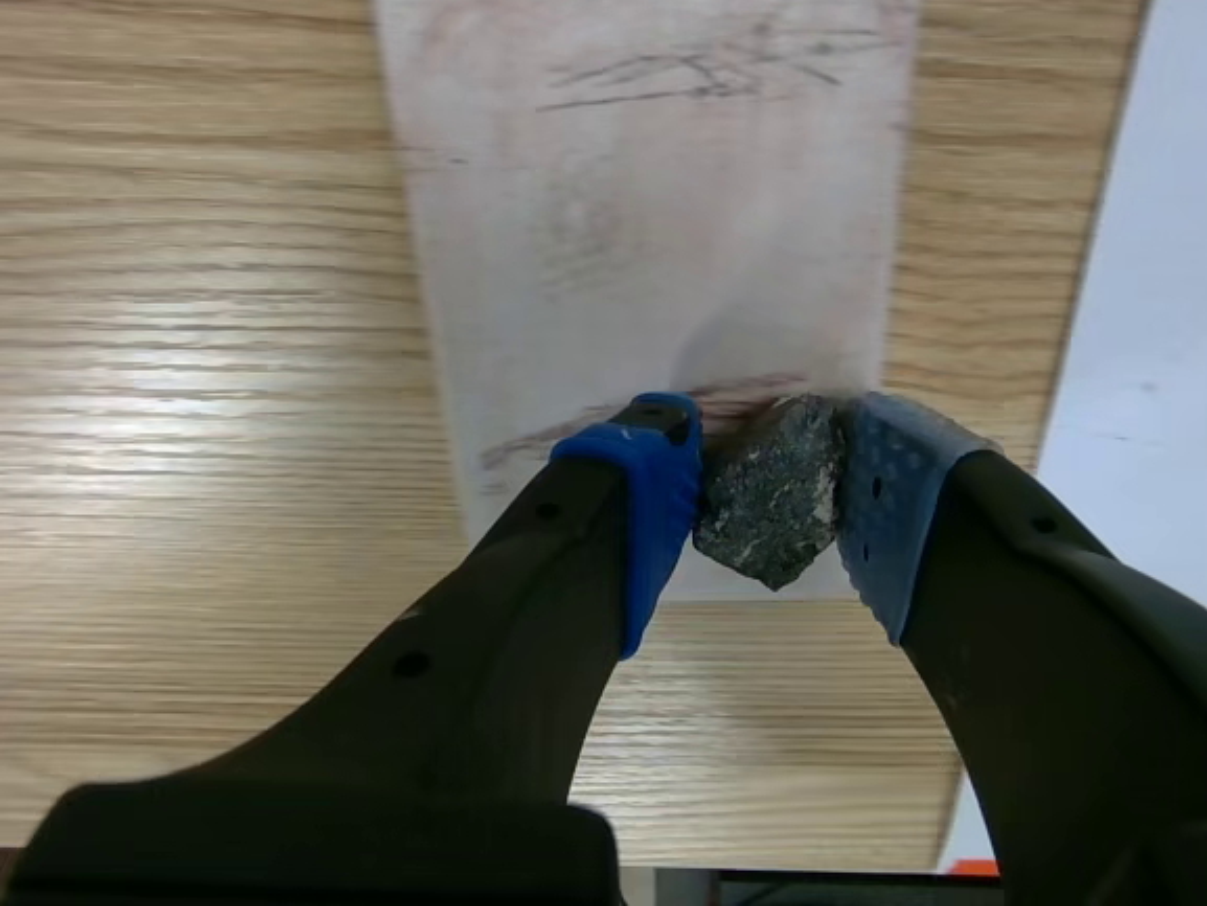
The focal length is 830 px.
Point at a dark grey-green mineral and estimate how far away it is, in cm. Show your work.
Position in the image: (772, 509)
Opposite edges: (705, 483), (834, 497)
Size in pixels = √((834 - 705)² + (497 - 483)²) = 130 px
Actual size ≈ 2.0 cm
Distance = focal length · actual size / size in pixels = 830 · 2.0 / 130 = 12.8 cm
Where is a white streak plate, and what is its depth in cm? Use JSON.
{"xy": [651, 216], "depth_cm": 10.1}
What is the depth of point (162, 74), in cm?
10.6
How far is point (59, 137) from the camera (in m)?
0.109
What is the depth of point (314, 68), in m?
0.105
